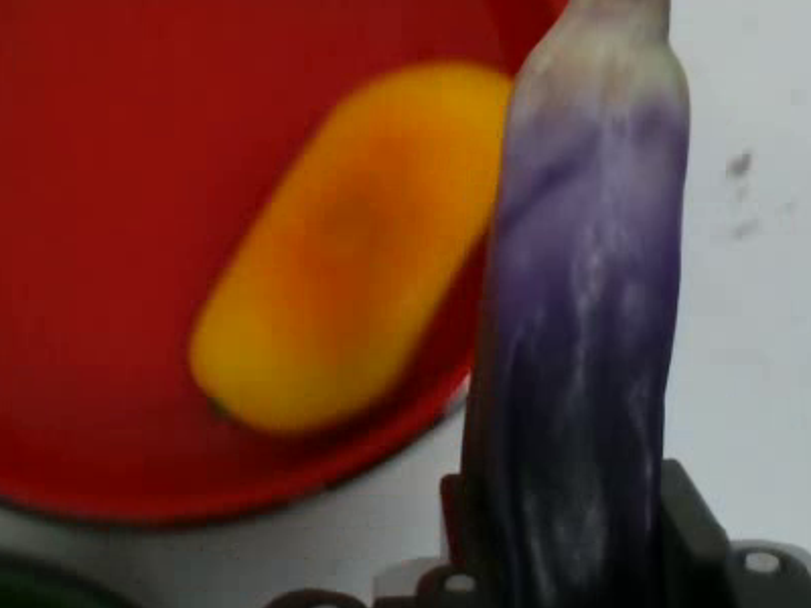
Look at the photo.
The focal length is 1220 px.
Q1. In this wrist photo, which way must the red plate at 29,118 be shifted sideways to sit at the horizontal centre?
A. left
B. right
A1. B

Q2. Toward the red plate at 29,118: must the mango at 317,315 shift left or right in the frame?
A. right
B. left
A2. B

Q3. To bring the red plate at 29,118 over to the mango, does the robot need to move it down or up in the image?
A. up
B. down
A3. B

